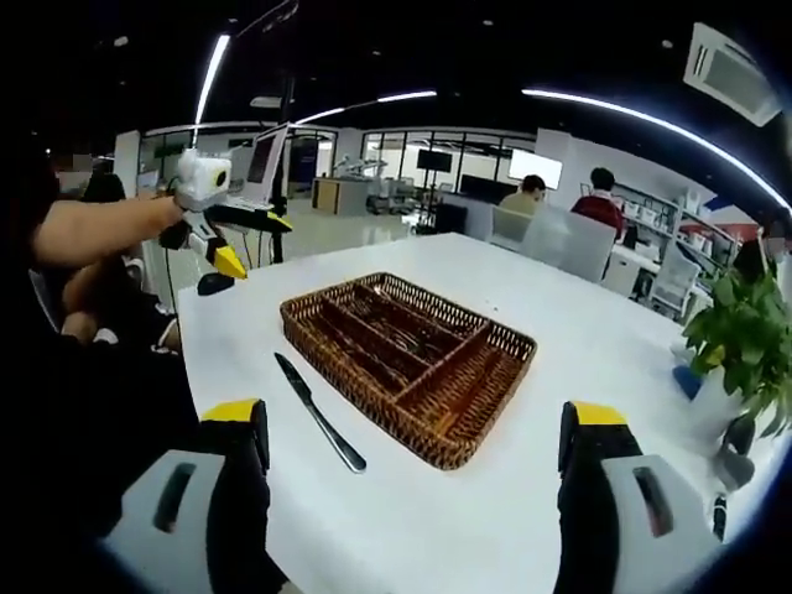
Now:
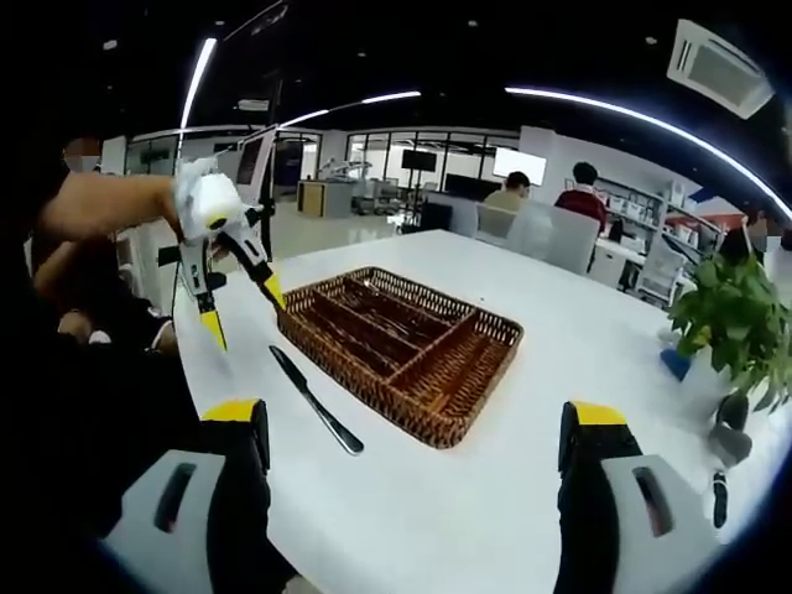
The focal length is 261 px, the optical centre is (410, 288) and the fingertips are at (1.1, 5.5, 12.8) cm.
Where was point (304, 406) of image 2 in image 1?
[307, 417]
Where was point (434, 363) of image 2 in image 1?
[444, 378]
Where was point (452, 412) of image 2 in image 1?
[459, 432]
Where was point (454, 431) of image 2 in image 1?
[460, 454]
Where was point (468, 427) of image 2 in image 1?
[475, 450]
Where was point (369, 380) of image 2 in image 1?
[375, 397]
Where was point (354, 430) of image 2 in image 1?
[358, 447]
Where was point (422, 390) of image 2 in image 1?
[430, 407]
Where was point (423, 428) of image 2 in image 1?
[429, 449]
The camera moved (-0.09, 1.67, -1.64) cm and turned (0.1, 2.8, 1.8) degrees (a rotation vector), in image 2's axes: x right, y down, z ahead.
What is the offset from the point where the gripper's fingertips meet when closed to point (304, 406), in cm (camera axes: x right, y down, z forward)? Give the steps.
Match in image 1: (307, 417)
Lens distortion: too large to triangulate
Estimated depth: about 27.4 cm
Right of the camera: about -12.9 cm
Down from the camera: about 14.3 cm
Offset = (right, down, depth) - fingertips = (-12.9, 14.3, 27.4) - (1.1, 5.5, 12.8) = (-14.0, 8.8, 14.6) cm
Between the fingers? no
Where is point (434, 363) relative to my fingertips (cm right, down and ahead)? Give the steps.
Match in image 1: (444, 378)
Lens distortion: too large to triangulate
Estimated depth: about 36.4 cm
Right of the camera: about 3.5 cm
Down from the camera: about 10.7 cm
Offset = (right, down, depth) - fingertips = (3.5, 10.7, 36.4) - (1.1, 5.5, 12.8) = (2.4, 5.2, 23.6) cm
Between the fingers? no
